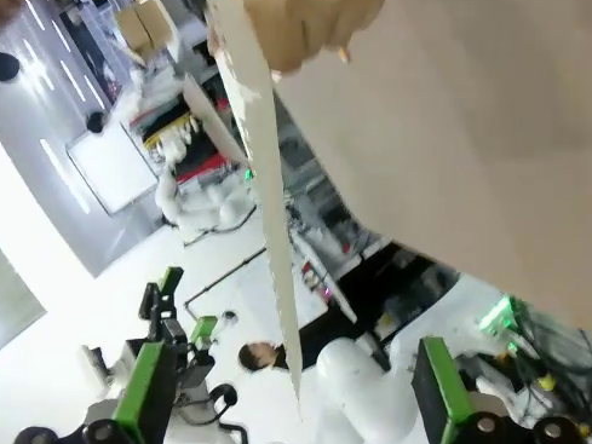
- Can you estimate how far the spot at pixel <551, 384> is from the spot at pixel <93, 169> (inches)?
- Somewhere around 172.1 in.
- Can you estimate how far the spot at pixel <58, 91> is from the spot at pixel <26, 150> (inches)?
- Somewhere around 54.6 in.
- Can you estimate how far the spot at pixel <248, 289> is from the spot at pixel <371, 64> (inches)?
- Somewhere around 105.0 in.
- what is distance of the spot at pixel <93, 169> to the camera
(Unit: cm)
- 414.4 cm from the camera.
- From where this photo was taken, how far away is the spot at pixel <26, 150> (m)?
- Depth: 3.643 m.
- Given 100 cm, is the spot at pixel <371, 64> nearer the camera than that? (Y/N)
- Y.
